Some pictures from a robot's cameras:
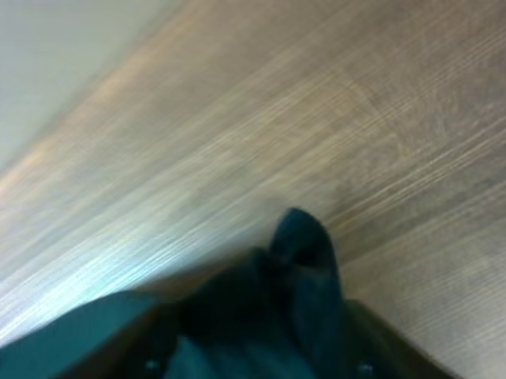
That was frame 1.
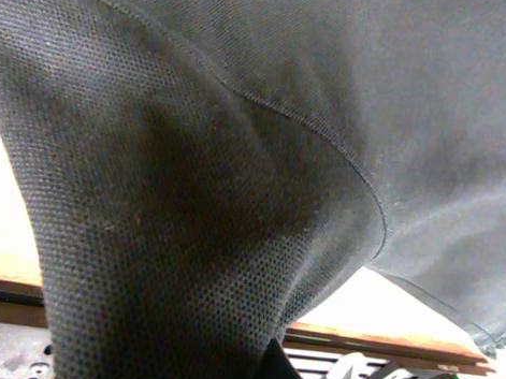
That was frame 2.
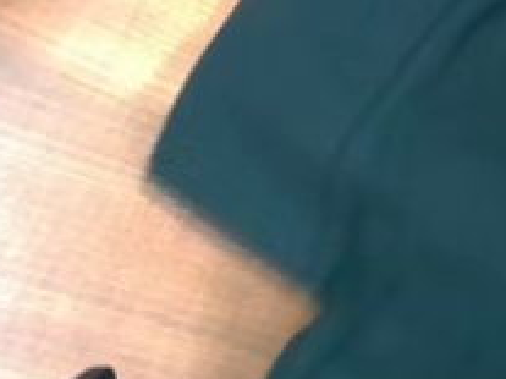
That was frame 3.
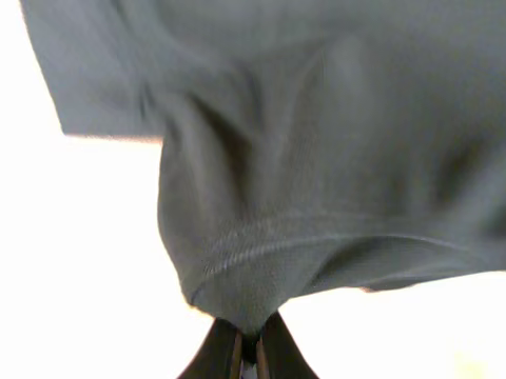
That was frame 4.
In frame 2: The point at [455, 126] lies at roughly 8.2 inches from the camera.
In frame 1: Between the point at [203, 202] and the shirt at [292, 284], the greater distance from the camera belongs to the point at [203, 202].
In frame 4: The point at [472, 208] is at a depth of 9.3 inches.
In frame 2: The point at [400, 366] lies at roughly 13.6 inches from the camera.
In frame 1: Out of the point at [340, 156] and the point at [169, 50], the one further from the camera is the point at [169, 50].
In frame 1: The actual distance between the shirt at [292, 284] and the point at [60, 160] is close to 9.6 inches.
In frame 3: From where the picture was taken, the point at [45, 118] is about 10.0 inches away.
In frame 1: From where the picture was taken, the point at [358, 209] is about 8.2 inches away.
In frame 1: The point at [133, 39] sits 11.5 inches from the camera.
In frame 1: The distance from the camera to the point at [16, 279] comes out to 12.5 inches.
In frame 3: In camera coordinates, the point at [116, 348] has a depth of 10.2 inches.
